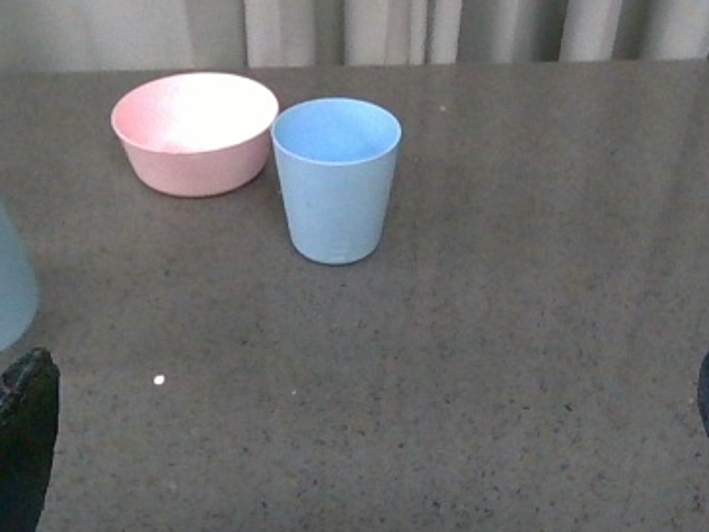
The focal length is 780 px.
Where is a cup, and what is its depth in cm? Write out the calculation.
Location: (335, 145)
Opposite edges: (336, 98), (336, 264)
Size in the image = 264 − 98 = 166 px
Real size ≈ 10.5 cm
Distance from the camera = focal length × real size / size in the image = 780 × 10.5 / 166 = 49.3 cm
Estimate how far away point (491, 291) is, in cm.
46.3
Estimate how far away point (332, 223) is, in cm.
46.2
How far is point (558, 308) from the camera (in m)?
0.45
